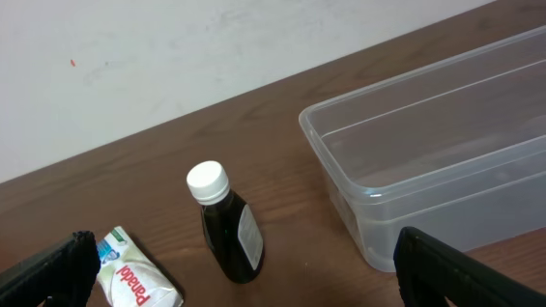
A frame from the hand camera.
lateral correction for the white packet at (x=134, y=283)	92 millimetres left.
forward TCP travel left to the dark bottle at (x=231, y=230)	120 millimetres.
end effector tip to the white cap at (x=208, y=178) distance	144 millimetres.
Aim at the white packet at (x=134, y=283) image vertical direction	Down.
distance from fingertips to the box at (x=428, y=139)	318 millimetres.
remaining stroke from fingertips to the white packet at (x=134, y=283)	118 millimetres.
